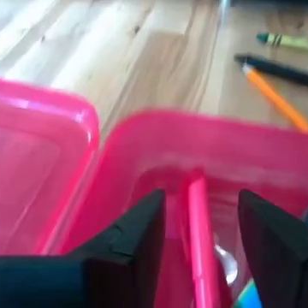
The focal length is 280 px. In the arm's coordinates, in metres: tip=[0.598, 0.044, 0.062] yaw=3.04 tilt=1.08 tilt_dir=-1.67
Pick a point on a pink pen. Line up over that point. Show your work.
Pink pen: at (199, 231)
Going straight down, the gripper lands at: (202, 235)
Gap right in the picture ≈ -0.001 m
Gap up in the picture ≈ 0.002 m
Picture right, in the arm's axes = (cos(yaw), sin(yaw)) = (cos(3.04), sin(3.04)) = (-0.995, 0.101)
Picture up, in the arm's axes = (-sin(yaw), cos(yaw)) = (-0.101, -0.995)
Move = gap right · picture right + gap up · picture up = -0.001 · (-0.995, 0.101) + 0.002 · (-0.101, -0.995) = (0.001, -0.002) m
New position = tip + move = (0.598, 0.044) + (0.001, -0.002) = (0.599, 0.042) m
Length of the move = √(0.001² + (-0.002)²) = 0.002 m
Already lined up (within 0.02 m)? 0.002 < 0.02, so yes
